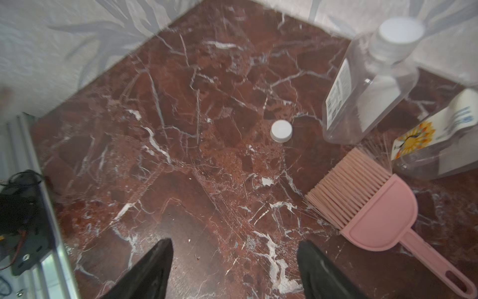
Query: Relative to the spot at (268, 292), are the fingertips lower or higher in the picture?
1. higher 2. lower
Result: 1
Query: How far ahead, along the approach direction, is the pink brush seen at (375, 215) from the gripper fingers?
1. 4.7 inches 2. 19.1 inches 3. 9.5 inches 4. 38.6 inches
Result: 1
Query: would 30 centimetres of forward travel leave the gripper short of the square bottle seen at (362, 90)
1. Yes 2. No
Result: 2
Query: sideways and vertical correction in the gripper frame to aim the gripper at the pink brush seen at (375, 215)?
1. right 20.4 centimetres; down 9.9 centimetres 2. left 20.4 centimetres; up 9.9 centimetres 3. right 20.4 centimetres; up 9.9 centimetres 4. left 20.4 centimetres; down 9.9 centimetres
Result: 1
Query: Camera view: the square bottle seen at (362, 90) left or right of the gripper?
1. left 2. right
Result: 2
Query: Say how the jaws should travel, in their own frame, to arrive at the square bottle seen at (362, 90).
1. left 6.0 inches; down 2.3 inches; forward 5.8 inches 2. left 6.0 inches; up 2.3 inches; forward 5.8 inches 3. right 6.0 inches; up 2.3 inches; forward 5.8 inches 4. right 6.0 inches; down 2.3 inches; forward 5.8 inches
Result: 3
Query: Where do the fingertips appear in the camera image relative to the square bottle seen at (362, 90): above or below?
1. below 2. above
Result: 1
